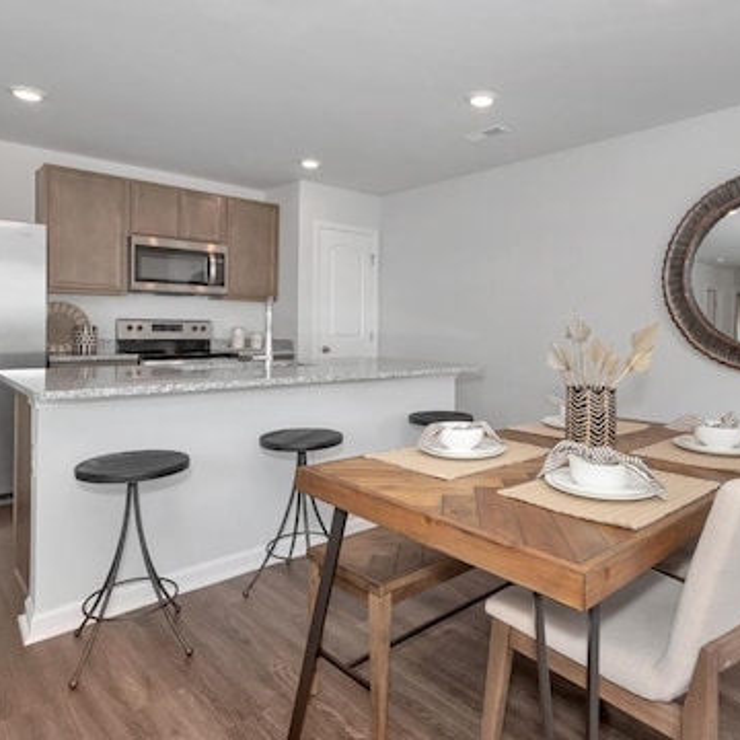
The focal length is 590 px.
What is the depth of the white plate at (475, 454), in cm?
177.6
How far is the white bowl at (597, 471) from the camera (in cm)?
140.6
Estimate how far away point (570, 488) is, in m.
1.397
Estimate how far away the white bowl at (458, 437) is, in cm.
177.2
